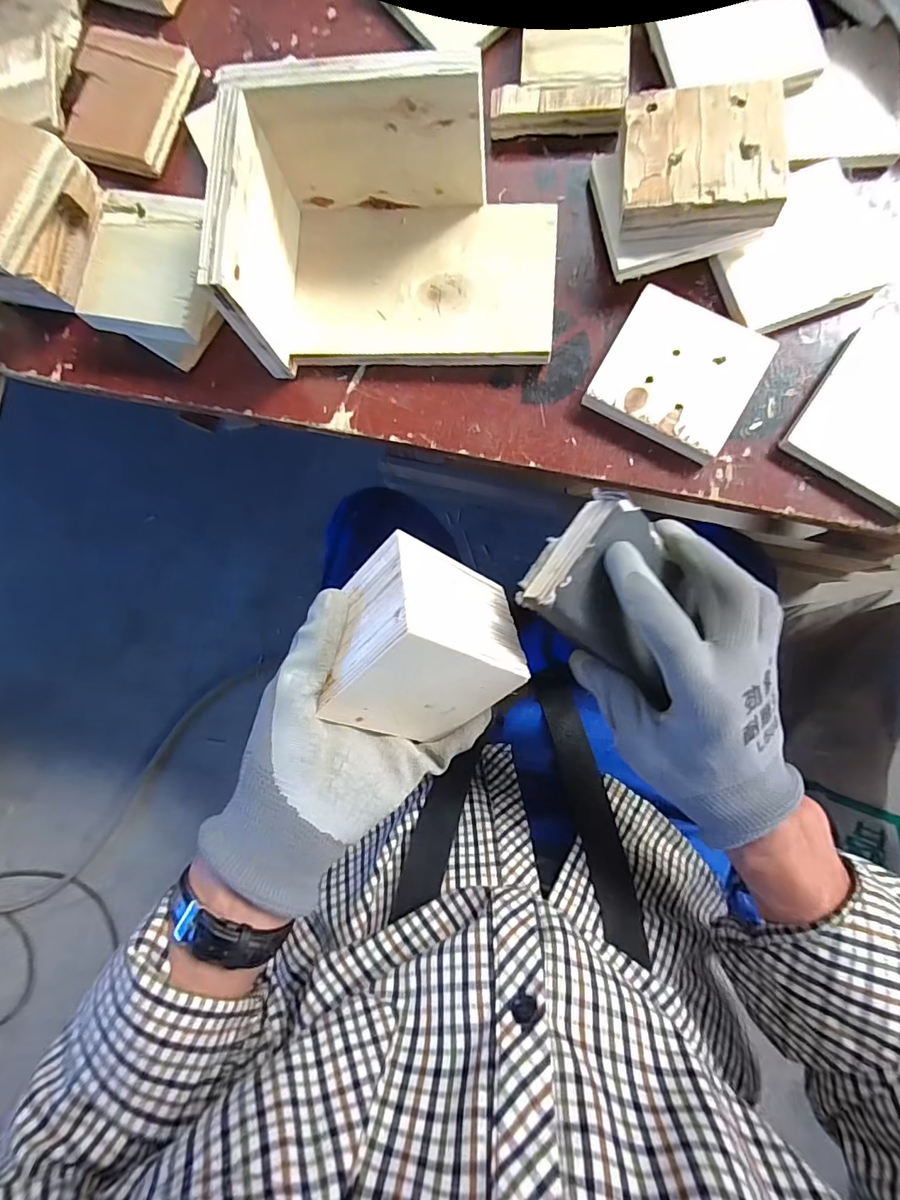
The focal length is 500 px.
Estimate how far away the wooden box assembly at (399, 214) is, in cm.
30.1
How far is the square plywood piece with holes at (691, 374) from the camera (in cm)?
31.8
